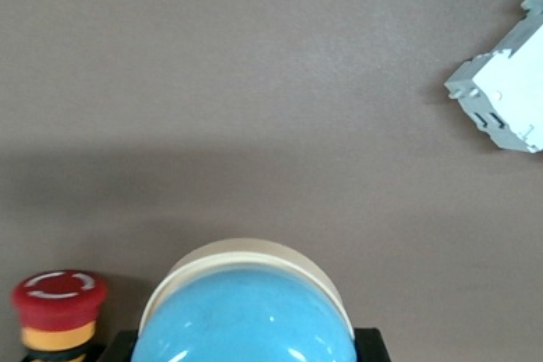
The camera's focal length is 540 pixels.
[INFO] object width the red push button at x=59, y=300: 37 millimetres
